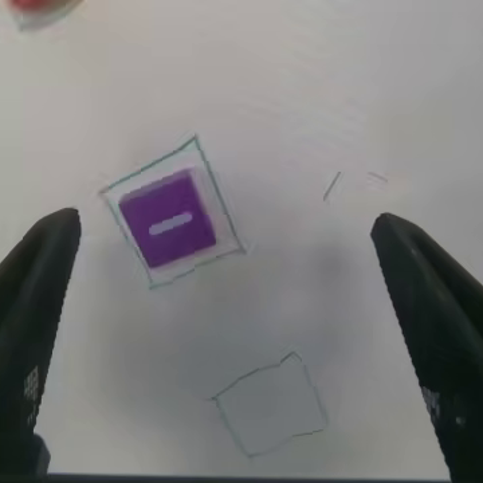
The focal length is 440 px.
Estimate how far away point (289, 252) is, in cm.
19.0
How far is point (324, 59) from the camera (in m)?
0.164
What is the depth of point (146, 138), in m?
0.173
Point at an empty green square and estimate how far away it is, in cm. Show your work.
Location: (269, 403)
Endpoints: (228, 428), (314, 387)
Apparent size = √((314 − 228)² + (428 − 387)²) = 95 px
Real size ≈ 4.9 cm
Depth = focal length × real size ÷ apparent size = 440 × 4.9 ÷ 95 = 22.7 cm
